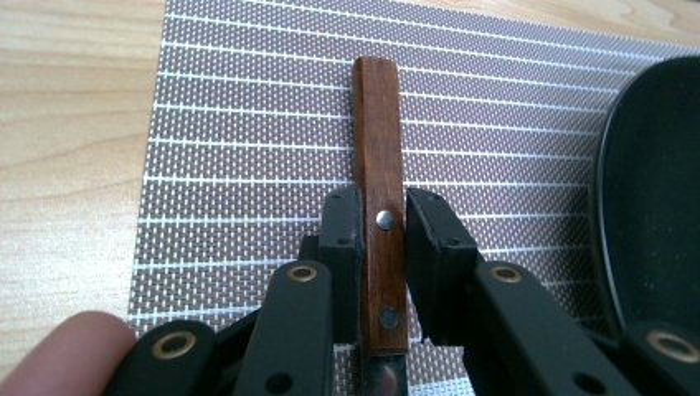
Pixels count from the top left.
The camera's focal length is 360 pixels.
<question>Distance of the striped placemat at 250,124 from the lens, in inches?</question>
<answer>I'd estimate 4.7 inches.</answer>
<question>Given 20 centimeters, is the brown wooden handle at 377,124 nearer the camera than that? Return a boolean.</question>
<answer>true</answer>
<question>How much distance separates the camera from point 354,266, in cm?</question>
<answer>That's 7.1 centimeters.</answer>
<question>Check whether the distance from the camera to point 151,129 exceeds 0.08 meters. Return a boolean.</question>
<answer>true</answer>
